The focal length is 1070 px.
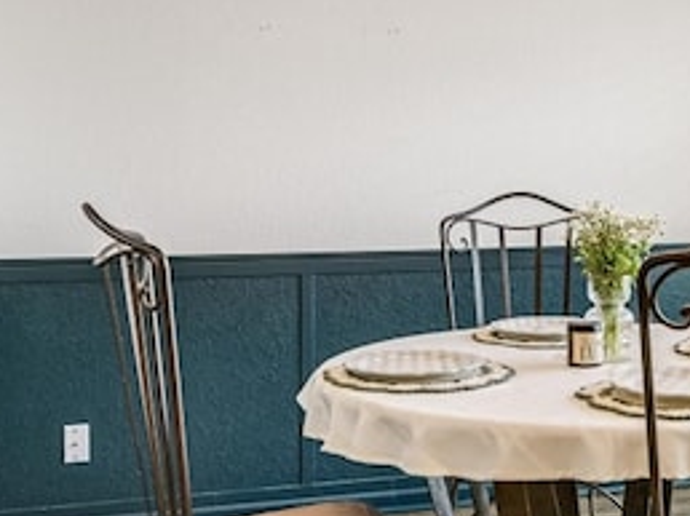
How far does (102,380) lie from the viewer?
3567 mm

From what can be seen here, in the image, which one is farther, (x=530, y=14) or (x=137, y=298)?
(x=530, y=14)

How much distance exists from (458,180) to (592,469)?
217 centimetres

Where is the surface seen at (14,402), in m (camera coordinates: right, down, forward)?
(-0.98, 0.43, 3.56)

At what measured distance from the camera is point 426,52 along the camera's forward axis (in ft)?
12.0

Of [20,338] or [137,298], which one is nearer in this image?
[137,298]

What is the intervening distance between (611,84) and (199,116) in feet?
4.72

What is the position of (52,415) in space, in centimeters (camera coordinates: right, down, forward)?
(-87, 47, 357)

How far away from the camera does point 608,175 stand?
3785 millimetres

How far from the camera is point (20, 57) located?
352 centimetres

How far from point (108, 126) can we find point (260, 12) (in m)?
0.61

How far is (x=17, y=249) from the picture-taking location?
354 cm

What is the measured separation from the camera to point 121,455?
3587mm

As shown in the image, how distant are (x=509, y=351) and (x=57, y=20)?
6.47 feet

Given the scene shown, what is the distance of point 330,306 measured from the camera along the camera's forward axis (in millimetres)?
3630

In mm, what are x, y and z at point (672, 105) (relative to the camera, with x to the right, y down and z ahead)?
(1206, -560, 3801)

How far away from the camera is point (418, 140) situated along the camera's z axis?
12.0 ft

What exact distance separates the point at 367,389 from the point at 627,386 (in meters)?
0.46

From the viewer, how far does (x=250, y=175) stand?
3619 millimetres

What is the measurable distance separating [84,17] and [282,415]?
1417mm
